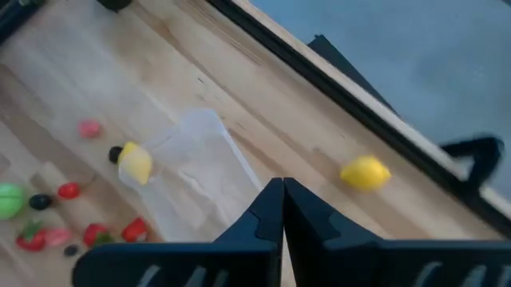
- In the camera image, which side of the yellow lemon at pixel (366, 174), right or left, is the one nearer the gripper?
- left
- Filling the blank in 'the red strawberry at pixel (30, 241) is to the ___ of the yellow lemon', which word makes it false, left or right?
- right
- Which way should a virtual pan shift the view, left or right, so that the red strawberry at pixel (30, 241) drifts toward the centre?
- left
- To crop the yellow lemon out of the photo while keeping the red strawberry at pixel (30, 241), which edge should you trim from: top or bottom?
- top
